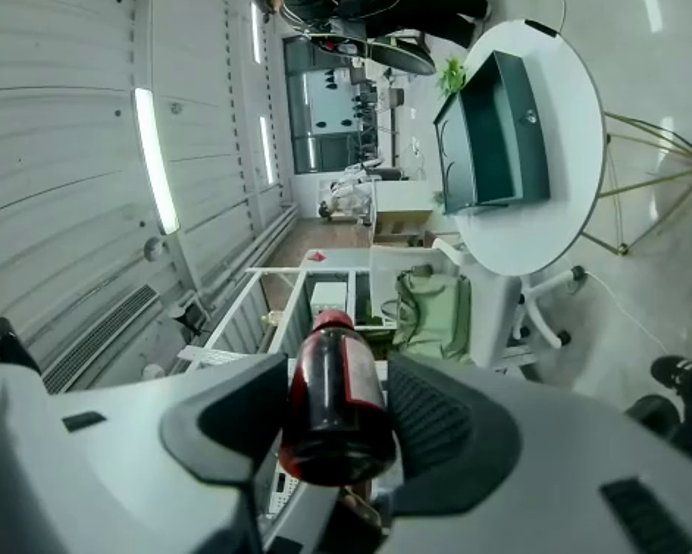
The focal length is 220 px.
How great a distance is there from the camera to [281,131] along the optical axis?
4.113 m

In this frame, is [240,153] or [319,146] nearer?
[240,153]

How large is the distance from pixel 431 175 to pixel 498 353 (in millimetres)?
2271

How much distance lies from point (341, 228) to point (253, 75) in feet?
11.543

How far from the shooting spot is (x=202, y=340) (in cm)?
174.4

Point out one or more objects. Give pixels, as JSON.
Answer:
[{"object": "bottle", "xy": [334, 406]}]

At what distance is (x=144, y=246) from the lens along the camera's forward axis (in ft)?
4.247

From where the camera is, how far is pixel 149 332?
135.8 centimetres

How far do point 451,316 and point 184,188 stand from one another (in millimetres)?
2738

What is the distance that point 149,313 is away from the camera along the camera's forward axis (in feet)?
4.646

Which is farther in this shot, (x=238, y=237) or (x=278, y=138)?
(x=278, y=138)

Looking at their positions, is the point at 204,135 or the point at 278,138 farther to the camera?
the point at 278,138

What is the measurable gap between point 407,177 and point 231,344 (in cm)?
347.5

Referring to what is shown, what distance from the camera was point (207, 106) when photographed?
2068 mm

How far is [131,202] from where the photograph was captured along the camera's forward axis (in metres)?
1.344

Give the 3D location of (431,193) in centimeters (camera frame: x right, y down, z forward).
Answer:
(107.0, -101.5, 254.0)

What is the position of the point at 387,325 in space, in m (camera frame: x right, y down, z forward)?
(0.239, 0.285, 1.297)

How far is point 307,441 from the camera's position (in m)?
0.070
